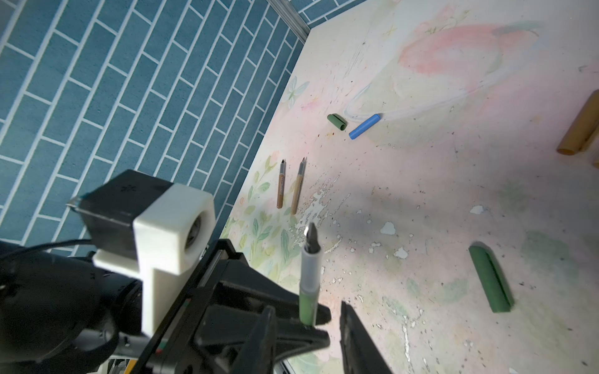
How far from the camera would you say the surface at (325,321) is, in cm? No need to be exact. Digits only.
13

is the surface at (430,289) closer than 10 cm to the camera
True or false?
false

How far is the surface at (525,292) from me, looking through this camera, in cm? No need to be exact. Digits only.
19

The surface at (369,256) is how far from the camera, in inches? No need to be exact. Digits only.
12

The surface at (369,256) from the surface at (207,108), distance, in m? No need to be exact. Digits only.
0.57

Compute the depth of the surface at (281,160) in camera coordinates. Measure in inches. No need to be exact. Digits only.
22

